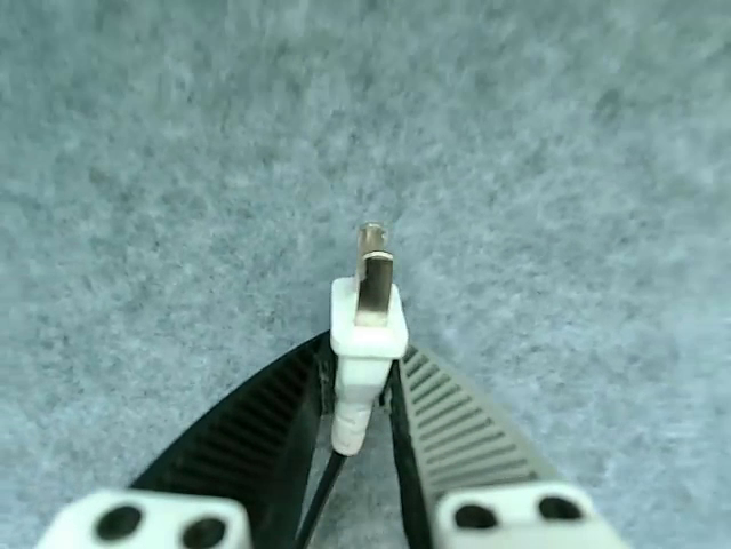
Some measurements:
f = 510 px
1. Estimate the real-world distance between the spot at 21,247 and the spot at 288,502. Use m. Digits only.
0.089
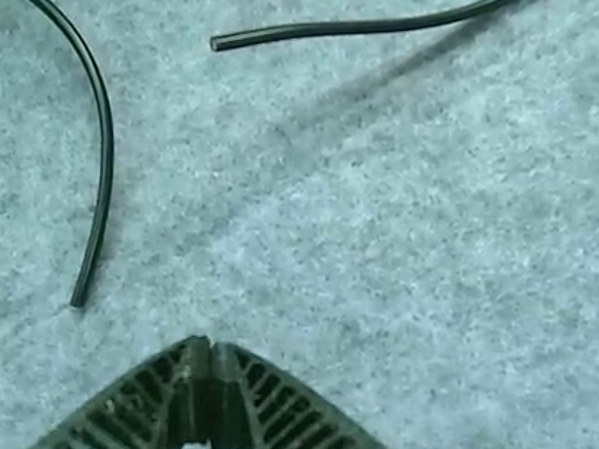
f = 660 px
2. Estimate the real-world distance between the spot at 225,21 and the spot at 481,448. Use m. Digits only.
0.138
